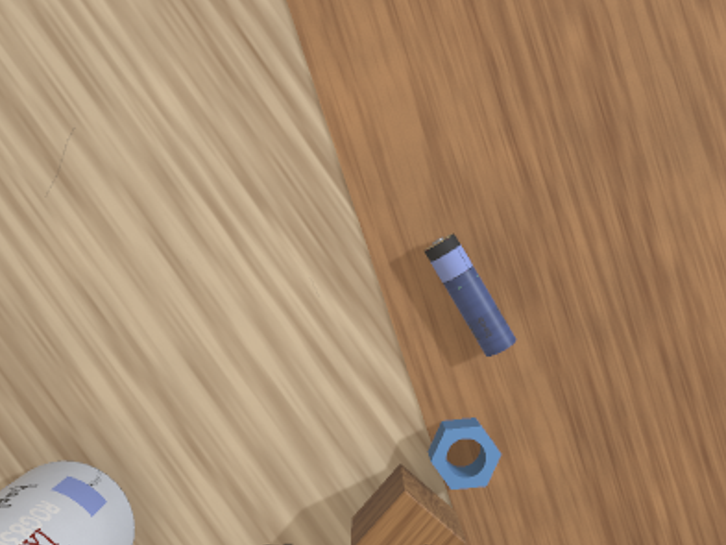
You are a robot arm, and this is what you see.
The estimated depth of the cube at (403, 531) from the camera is 12.7 in.
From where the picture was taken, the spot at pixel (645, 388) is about 14.2 in away.
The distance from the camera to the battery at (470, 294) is 13.4 in.
